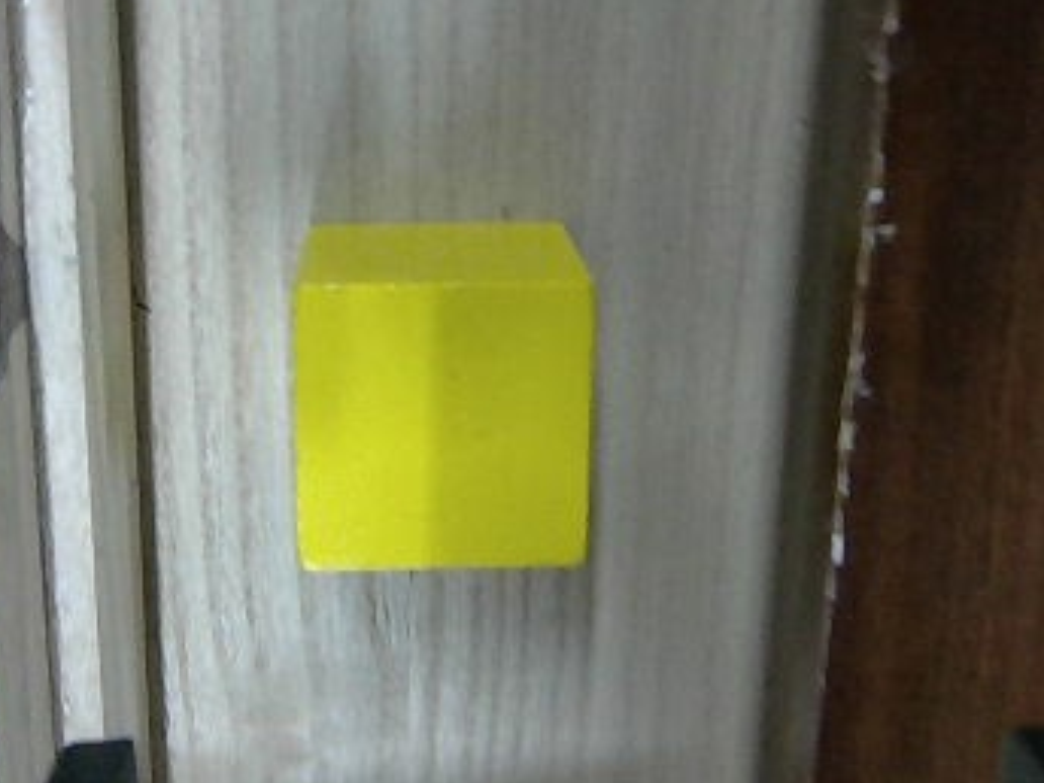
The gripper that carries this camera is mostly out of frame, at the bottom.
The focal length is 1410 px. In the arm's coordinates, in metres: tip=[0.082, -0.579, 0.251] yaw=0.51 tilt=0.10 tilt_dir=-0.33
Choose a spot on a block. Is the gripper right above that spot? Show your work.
Block: at (438, 332)
Going straight down, the gripper lands at: (498, 522)
Error right in the image ≈ -0.010 m
Error up in the image ≈ 0.033 m
Image right, in the arm's axes = (cos(yaw), sin(yaw)) = (cos(0.51), sin(0.51)) = (0.873, 0.488)
Image up, in the arm's axes = (-sin(yaw), cos(yaw)) = (-0.488, 0.873)
Move = error right × image right + error up × image up = -0.010 × (0.873, 0.488) + 0.033 × (-0.488, 0.873) = (-0.025, 0.024) m
New position = tip + move = (0.082, -0.579) + (-0.025, 0.024) = (0.057, -0.555) m
Length of the move = √((-0.025)² + 0.024²) = 0.035 m
Lined up (within 0.02 m)? 0.035 ≥ 0.02, so no
